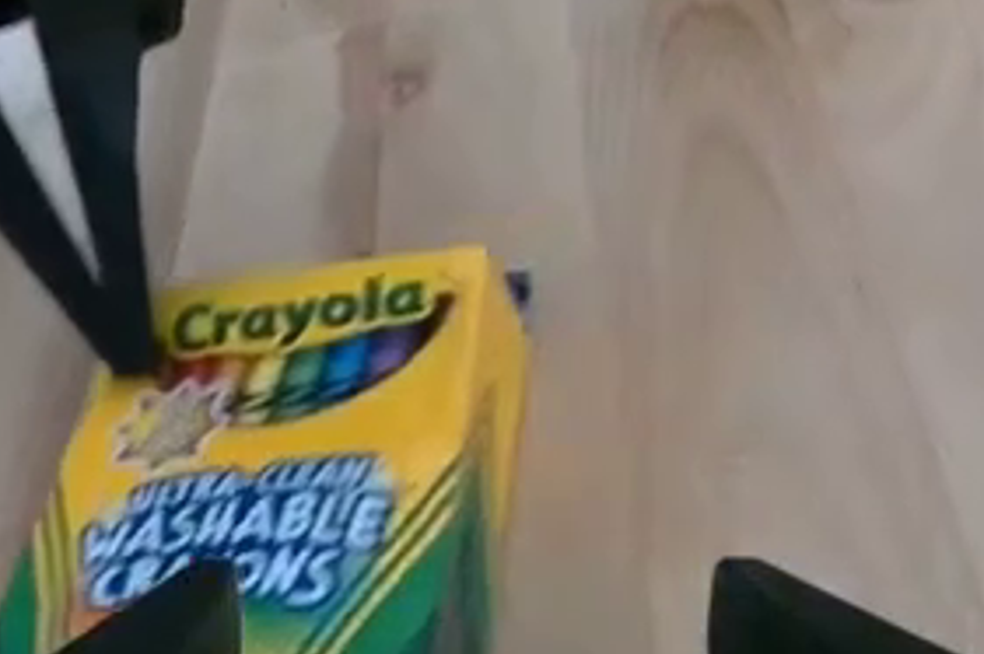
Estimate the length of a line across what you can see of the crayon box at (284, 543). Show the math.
True size ≈ 7.6 cm
Opposite edges: (48, 516), (493, 568)
Size in pixels = √((493 − 48)² + (568 − 516)²) = 448 px
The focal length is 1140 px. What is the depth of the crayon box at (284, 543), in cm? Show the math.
Distance from the camera = focal length × true size ÷ size in pixels = 1140 × 7.6 ÷ 448 = 19.3 cm
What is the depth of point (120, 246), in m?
0.205
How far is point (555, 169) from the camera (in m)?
0.242
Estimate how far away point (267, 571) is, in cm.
17.1
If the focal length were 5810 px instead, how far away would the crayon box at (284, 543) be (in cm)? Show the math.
Distance from the camera = focal length × true size ÷ size in pixels = 5810 × 7.6 ÷ 448 = 98.6 cm
